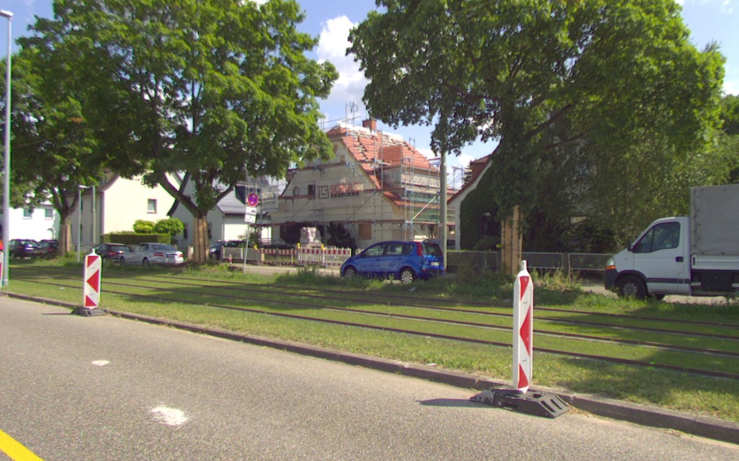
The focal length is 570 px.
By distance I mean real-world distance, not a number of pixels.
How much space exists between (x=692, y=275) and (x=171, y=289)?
49.8 feet

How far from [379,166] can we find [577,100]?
955 inches

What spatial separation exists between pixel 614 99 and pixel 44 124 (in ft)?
114

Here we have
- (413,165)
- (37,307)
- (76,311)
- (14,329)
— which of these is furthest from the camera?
(413,165)

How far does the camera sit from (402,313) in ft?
39.4

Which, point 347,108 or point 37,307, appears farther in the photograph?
point 347,108

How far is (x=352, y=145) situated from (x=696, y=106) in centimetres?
2907

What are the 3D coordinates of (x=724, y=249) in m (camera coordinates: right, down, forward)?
(8.02, 0.41, 12.71)

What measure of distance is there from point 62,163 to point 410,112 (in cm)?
2622

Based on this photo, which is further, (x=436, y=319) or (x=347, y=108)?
(x=347, y=108)

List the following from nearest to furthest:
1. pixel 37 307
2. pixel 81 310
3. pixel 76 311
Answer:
1. pixel 76 311
2. pixel 81 310
3. pixel 37 307

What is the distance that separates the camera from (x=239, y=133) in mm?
23168

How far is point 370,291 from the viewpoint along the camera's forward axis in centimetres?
1701

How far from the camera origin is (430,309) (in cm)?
1266

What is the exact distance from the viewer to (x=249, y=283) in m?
21.0

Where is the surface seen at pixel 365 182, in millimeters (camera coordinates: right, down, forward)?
(-245, -3244, 38867)

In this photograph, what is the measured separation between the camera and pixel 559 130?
79.5 feet

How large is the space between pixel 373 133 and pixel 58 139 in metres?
21.9

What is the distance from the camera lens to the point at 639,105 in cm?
1383

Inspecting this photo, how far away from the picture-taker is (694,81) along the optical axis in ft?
42.9

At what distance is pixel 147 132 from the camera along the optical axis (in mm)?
25984

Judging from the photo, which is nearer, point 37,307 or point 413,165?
point 37,307

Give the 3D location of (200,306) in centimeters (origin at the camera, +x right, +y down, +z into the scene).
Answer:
(-397, 174, 1347)
